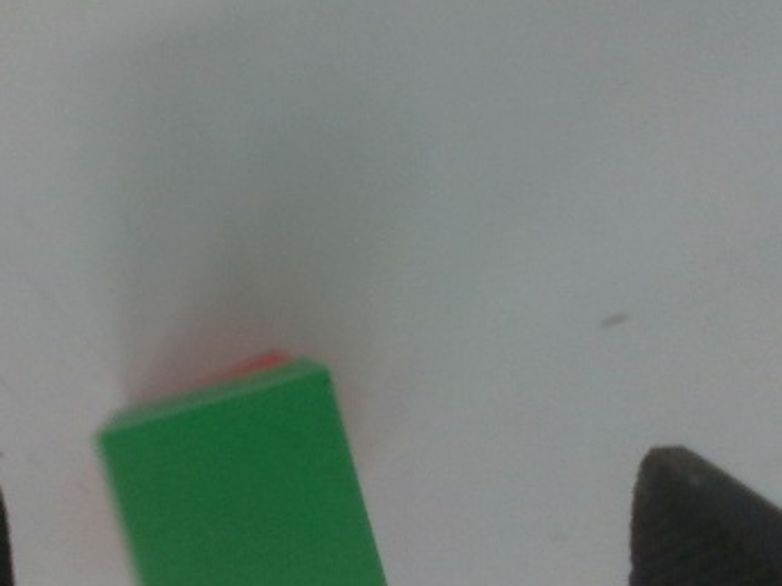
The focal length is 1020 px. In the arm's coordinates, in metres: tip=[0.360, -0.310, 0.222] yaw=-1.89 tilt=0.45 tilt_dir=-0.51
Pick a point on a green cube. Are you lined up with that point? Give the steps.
Green cube: pixel (242, 510)
Going straight down, the gripper lands at: (277, 445)
Error right in the image ≈ -0.007 m
Error up in the image ≈ -0.013 m
Image right, in the arm's axes = (cos(yaw), sin(yaw)) = (cos(-1.89), sin(-1.89)) = (-0.314, -0.949)
Image up, in the arm's axes = (-sin(yaw), cos(yaw)) = (0.949, -0.314)
Move = error right × image right + error up × image up = -0.007 × (-0.314, -0.949) + (-0.013) × (0.949, -0.314) = (-0.010, 0.011) m
Target = tip + move = (0.360, -0.310) + (-0.010, 0.011) = (0.350, -0.299) m
Distance to move = √((-0.010)² + 0.011²) = 0.015 m
Lined up (within 0.02 m)? 0.015 < 0.02, so yes
